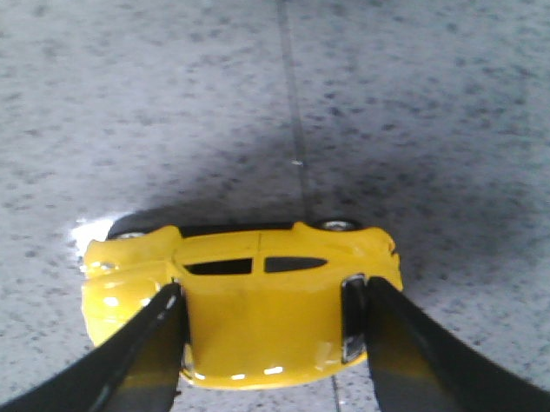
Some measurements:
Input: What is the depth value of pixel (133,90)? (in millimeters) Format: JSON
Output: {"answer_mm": 140}
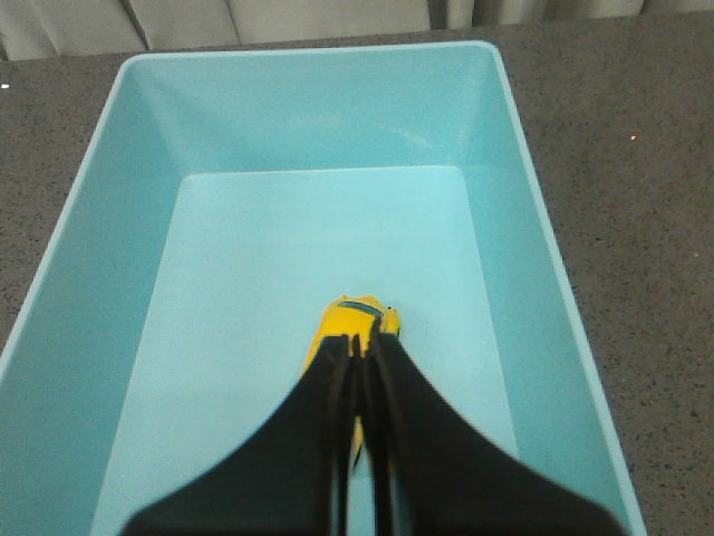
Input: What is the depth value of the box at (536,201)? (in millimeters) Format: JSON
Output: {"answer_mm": 271}
